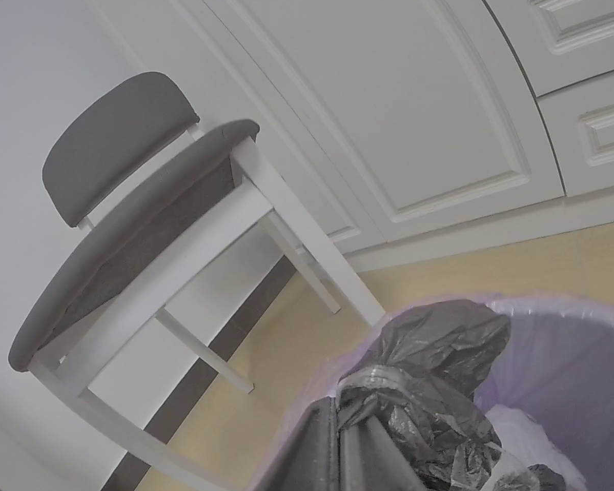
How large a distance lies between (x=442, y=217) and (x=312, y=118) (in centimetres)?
33.9

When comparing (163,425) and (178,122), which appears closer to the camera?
(178,122)

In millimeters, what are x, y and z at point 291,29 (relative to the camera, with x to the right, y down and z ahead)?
(-36, -400, 418)

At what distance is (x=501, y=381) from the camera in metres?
0.132

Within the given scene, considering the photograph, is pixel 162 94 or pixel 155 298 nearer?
pixel 155 298

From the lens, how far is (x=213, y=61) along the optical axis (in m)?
0.552

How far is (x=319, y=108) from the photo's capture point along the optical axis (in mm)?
505

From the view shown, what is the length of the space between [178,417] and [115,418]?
0.663 m

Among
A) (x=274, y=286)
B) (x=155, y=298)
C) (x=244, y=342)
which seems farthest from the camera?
(x=274, y=286)

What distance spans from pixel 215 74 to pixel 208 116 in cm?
13.3

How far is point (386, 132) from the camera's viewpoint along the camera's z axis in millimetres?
464

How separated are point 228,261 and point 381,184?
2.250ft

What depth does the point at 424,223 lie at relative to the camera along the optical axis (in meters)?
0.545

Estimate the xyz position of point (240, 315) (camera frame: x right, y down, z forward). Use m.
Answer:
(-0.256, 0.263, 0.986)

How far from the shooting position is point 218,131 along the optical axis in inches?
9.07

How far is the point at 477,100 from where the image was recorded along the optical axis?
33.7 centimetres

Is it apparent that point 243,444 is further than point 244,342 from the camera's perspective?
No

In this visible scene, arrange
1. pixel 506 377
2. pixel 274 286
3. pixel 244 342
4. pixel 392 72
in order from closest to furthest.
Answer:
1. pixel 506 377
2. pixel 392 72
3. pixel 244 342
4. pixel 274 286

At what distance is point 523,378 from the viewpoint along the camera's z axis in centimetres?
12.0

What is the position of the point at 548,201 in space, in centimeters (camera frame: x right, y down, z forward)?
(42.4, -8.8, 35.8)

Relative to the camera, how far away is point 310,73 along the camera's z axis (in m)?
0.463

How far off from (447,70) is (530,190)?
24.7 centimetres

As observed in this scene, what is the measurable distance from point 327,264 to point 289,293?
30.36 inches
